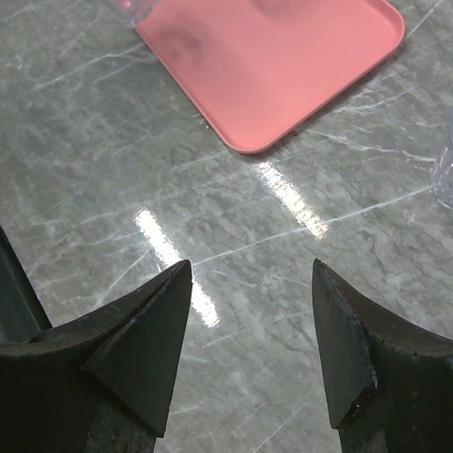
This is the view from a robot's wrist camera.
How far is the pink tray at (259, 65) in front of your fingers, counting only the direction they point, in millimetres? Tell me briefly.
Something like 309 millimetres.
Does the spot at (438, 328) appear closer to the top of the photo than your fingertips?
No.
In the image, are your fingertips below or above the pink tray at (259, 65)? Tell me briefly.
The fingertips appear below the pink tray at (259, 65) in the image.
